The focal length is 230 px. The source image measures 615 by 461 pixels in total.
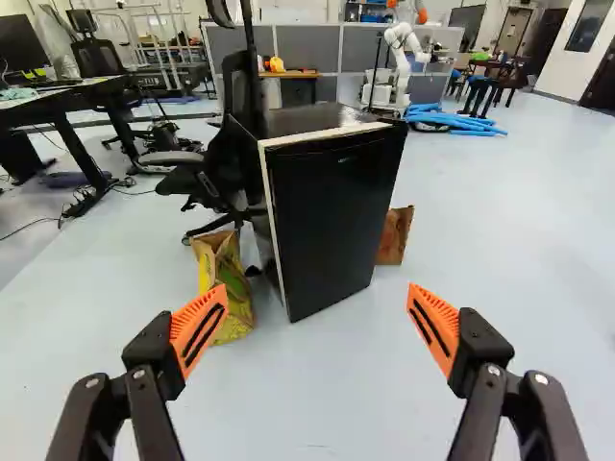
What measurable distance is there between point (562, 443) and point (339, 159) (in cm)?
64.4

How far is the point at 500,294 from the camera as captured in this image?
1182mm

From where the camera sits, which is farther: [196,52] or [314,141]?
[196,52]

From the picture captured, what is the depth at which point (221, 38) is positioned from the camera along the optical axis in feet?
8.33

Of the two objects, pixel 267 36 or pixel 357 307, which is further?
pixel 267 36

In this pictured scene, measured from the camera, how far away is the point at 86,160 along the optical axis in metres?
1.72

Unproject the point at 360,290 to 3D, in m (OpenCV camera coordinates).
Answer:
(0.224, 0.254, 1.175)

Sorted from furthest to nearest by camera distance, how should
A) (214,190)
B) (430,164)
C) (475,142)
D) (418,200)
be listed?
(475,142) → (430,164) → (418,200) → (214,190)

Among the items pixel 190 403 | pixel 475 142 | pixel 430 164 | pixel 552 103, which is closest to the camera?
pixel 190 403

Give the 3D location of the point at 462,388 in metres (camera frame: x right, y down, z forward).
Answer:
(0.073, 0.074, 0.114)

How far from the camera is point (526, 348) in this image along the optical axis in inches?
38.35

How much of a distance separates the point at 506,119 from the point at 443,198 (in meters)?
3.56

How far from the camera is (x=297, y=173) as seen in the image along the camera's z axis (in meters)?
0.60

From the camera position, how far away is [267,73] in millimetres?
2531

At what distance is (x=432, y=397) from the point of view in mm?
838

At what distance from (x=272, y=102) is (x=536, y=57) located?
740.6cm

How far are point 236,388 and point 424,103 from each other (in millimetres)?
4344

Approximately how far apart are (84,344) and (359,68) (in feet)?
12.40

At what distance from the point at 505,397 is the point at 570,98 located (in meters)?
8.42

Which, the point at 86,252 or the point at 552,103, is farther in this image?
the point at 552,103

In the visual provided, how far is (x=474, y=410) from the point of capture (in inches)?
3.51

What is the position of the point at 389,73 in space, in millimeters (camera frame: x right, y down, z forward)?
(880, -2039, 2756)

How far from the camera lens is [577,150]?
9.332ft
